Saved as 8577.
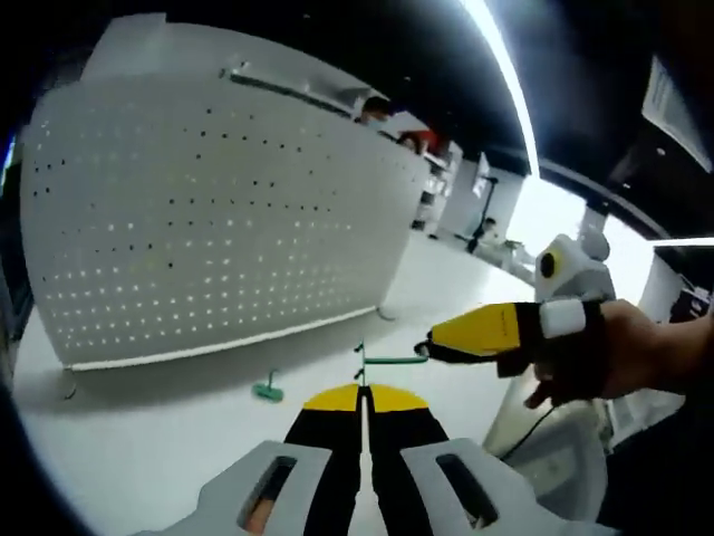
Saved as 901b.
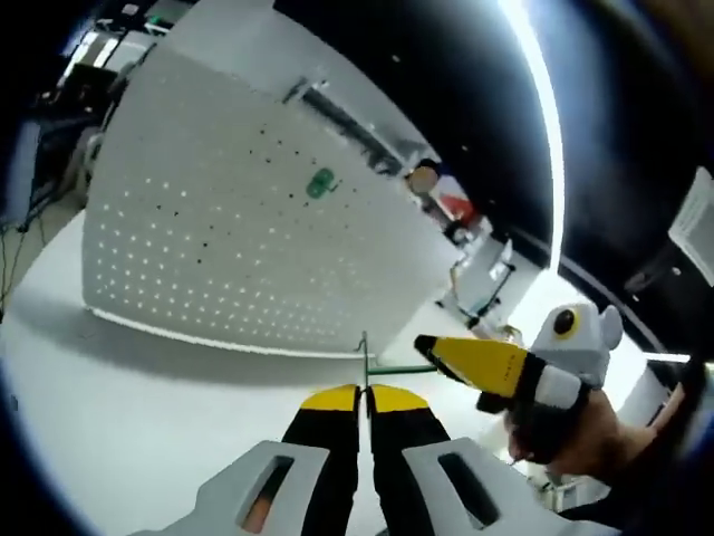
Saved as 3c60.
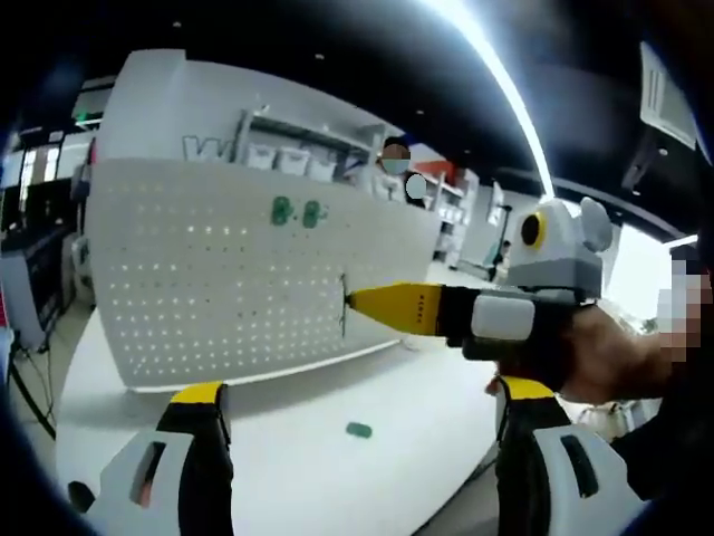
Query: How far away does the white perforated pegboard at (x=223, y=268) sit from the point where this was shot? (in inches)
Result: 11.7 inches
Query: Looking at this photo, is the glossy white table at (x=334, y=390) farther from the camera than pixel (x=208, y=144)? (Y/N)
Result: N
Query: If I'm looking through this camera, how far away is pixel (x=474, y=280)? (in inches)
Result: 69.2 inches
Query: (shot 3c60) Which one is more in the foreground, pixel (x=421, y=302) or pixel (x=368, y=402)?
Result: Pixel (x=421, y=302)
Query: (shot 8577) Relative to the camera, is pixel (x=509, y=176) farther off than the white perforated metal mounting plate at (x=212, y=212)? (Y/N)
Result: Y
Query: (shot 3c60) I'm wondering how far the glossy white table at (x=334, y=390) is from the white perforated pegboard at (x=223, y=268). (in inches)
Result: 12.1 inches
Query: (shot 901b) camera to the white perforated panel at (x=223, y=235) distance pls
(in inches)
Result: 10.4 inches
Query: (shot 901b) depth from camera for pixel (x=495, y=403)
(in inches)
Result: 4.5 inches
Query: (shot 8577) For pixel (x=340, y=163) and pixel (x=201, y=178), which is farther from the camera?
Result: Pixel (x=340, y=163)
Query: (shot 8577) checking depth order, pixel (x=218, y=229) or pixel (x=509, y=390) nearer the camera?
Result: Pixel (x=218, y=229)
